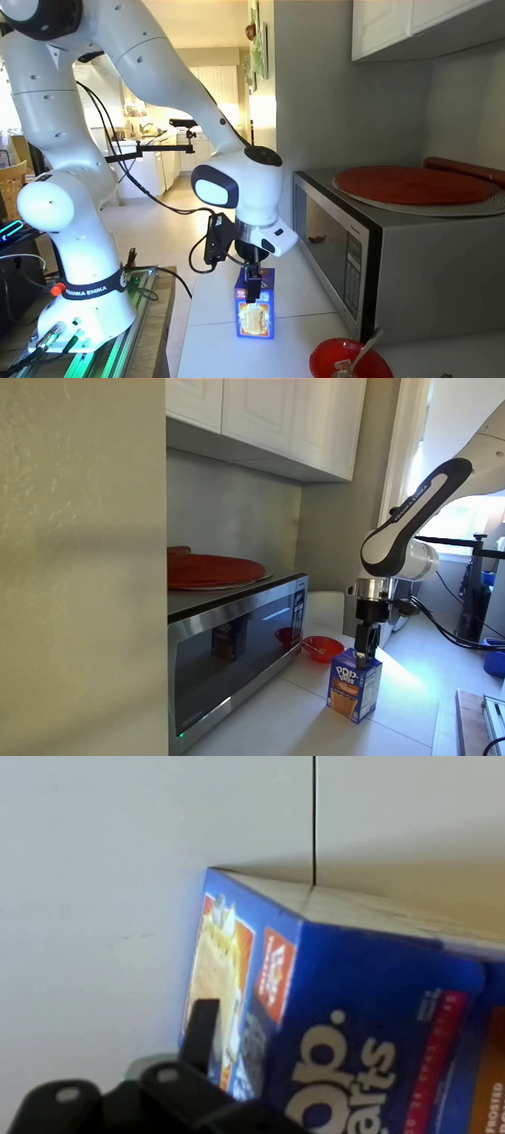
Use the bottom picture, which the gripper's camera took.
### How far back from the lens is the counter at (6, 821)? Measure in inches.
9.2 inches

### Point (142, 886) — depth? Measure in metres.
0.252 metres

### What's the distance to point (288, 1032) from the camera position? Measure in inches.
5.6 inches

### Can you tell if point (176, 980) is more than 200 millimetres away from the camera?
yes

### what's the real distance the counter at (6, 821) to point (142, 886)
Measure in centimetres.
6.0 centimetres

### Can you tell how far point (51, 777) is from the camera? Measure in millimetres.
233 millimetres

